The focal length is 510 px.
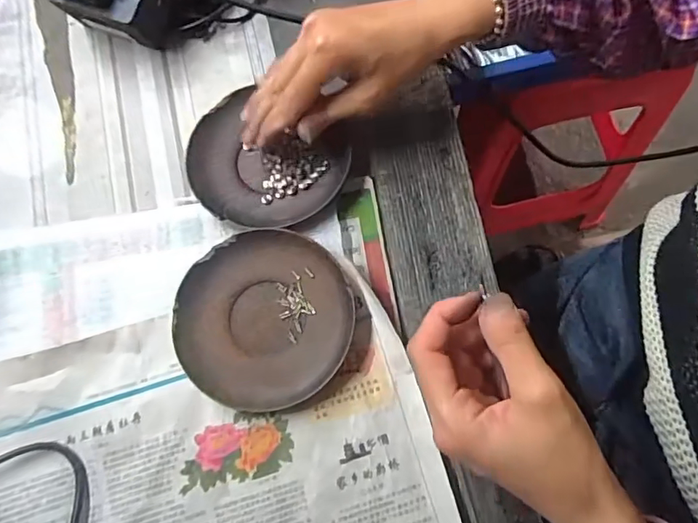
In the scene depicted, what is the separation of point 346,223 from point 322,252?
34mm

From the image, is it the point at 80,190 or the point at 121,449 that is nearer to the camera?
the point at 121,449

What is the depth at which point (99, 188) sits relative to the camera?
0.392 meters

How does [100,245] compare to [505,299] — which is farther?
[100,245]

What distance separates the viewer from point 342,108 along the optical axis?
0.335 meters

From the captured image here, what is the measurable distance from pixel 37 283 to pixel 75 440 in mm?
114

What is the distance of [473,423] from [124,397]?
9.21 inches

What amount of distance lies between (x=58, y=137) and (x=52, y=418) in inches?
8.23

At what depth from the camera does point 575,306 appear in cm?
44.3

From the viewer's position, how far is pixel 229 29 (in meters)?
0.422

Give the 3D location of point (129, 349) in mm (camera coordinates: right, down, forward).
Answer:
(-147, 60, 354)

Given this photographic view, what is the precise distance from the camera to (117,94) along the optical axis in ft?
1.351

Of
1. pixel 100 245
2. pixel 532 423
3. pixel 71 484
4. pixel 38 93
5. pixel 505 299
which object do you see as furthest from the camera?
pixel 38 93

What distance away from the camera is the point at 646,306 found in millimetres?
385

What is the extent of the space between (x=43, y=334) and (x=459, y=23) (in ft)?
1.143

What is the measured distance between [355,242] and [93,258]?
18.8 centimetres

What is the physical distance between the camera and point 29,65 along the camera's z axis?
42.5cm

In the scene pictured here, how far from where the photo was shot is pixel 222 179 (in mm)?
378

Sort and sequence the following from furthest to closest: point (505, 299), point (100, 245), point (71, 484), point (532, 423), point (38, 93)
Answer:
point (38, 93) > point (100, 245) > point (71, 484) > point (505, 299) > point (532, 423)

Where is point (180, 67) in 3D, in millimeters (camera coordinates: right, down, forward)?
(-135, -157, 421)

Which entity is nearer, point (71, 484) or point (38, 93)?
point (71, 484)

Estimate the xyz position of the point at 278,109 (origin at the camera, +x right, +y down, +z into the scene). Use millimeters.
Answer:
(-45, -100, 337)

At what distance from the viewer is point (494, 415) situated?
23.5 cm
